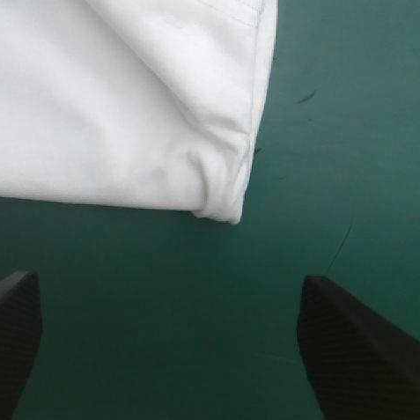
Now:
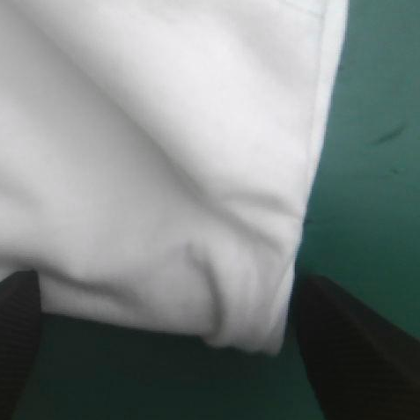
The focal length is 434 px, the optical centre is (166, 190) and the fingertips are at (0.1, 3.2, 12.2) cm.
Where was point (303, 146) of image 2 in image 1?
[248, 94]
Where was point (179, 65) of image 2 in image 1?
[181, 48]
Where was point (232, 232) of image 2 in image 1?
[211, 142]
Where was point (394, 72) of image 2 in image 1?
[307, 61]
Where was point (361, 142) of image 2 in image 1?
[288, 102]
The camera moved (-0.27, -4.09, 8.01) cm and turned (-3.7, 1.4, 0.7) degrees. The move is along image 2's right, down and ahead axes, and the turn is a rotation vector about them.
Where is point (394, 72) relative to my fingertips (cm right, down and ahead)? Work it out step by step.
In image 1: (307, 61)
Lens distortion: small
With the camera's turn undone = (307, 61) rotated by (3.7, -1.4, -0.7) degrees = (297, 29)
Shift in x = 297 - 394 = -97 px
Pixels from centre = 297 - 166 = 131 px
Depth = (focal length · move right - pixels from centre · move ahead) / shift = (434 · (-0.27) - 131 · 8.01) / (-97) = (-117.18 - 1049.31) / (-97) = -1166.49 / (-97) = 12.0 cm
Right of the camera = (x - centre x) · depth / focal length = (394 - 166) · 12.0 / 434 = 6.3 cm
Down from the camera = (y - centre y) · depth / focal length = (72 - 190) · 12.0 / 434 = -3.3 cm
Offset = (right, down, depth) - fingertips = (6.3, -3.3, 12.0) - (0.1, 3.2, 12.2) = (6.2, -6.5, -0.2) cm
Would the fingertips close on that exact spot? no
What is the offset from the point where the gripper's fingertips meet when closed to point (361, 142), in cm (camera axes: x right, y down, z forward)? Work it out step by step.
In image 1: (288, 102)
Lens distortion: small
With the camera's turn undone = (288, 102) rotated by (3.7, -1.4, -0.7) degrees = (277, 72)
Shift in x = 277 - 361 = -84 px
Pixels from centre = 277 - 166 = 111 px
Depth = (focal length · move right - pixels from centre · move ahead) / shift = (434 · (-0.27) - 111 · 8.01) / (-84) = (-117.18 - 889.11) / (-84) = -1006.29 / (-84) = 12.0 cm
Right of the camera = (x - centre x) · depth / focal length = (361 - 166) · 12.0 / 434 = 5.4 cm
Down from the camera = (y - centre y) · depth / focal length = (142 - 190) · 12.0 / 434 = -1.3 cm
Offset = (right, down, depth) - fingertips = (5.4, -1.3, 12.0) - (0.1, 3.2, 12.2) = (5.3, -4.5, -0.2) cm
Would the fingertips close on that exact spot? no
